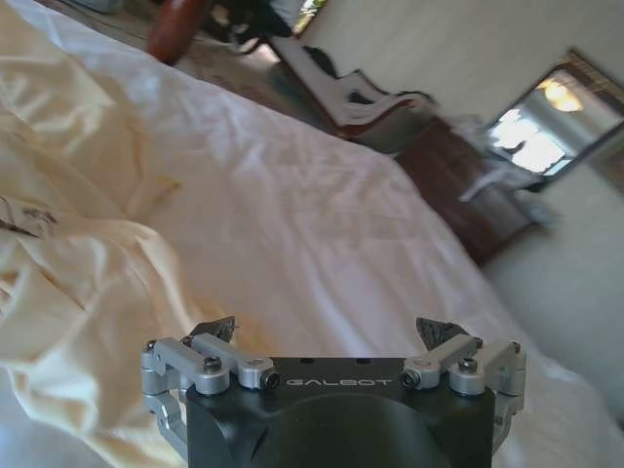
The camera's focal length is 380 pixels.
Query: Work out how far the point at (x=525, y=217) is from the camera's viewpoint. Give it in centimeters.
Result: 275.5 cm
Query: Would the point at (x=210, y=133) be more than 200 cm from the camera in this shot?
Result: no
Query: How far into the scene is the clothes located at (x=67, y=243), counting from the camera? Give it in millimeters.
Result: 344 mm
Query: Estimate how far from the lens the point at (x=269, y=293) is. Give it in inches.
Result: 22.3 in
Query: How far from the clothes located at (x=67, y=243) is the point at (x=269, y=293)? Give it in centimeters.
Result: 28.5 cm
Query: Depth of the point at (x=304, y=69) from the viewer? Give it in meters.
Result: 3.553 m
